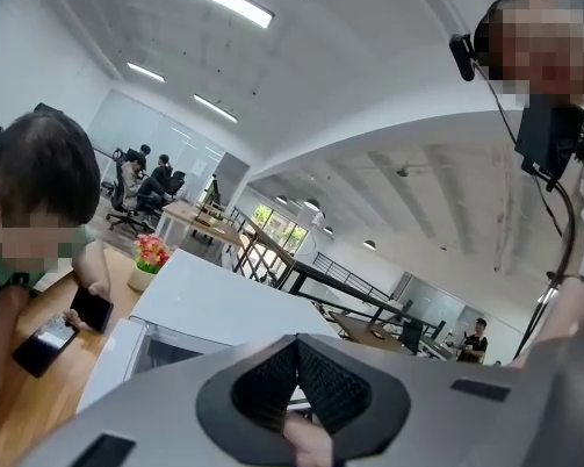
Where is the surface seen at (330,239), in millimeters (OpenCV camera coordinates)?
(1564, 254, 7059)

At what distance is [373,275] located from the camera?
5.451 metres

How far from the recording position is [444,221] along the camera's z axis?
3405mm

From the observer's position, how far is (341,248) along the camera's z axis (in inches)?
260.91

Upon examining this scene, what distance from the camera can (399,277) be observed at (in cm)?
484.7

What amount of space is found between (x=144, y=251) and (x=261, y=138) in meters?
5.448

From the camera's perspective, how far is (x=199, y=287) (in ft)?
0.964

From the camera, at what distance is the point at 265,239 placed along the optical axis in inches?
78.89

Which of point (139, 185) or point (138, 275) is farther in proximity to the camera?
point (139, 185)

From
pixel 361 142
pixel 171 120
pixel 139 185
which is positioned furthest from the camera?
pixel 171 120

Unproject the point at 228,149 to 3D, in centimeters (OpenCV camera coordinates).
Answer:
(-183.6, -246.2, 470.2)

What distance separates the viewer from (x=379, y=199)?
14.978 ft

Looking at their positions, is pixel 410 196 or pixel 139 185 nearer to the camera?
pixel 139 185

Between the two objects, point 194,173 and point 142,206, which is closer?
point 142,206

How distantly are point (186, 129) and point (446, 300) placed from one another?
8.747 meters

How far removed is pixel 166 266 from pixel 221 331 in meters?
0.173

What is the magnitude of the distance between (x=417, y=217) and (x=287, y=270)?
13.562 feet

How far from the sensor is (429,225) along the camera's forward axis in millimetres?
4008

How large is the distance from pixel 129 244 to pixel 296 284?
216.8 centimetres

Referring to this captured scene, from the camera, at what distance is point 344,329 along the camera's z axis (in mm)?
1279

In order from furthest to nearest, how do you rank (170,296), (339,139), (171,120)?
(171,120) > (339,139) > (170,296)

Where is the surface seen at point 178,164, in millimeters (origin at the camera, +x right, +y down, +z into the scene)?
(-3050, -1907, 4123)

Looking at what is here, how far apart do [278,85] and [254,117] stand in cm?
188.6
